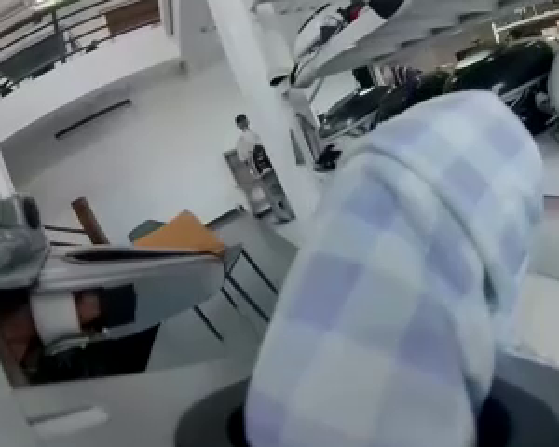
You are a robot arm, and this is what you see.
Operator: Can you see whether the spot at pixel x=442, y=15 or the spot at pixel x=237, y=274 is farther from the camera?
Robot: The spot at pixel x=237, y=274.
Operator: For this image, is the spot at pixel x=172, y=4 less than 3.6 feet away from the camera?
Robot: No.
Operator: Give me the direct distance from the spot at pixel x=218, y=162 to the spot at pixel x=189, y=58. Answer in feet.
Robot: 5.4 feet.
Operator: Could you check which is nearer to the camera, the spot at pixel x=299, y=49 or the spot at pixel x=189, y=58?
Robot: The spot at pixel x=299, y=49.
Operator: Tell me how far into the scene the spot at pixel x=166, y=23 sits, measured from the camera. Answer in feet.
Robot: 9.3 feet.
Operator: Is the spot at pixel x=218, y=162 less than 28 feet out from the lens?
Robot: Yes.
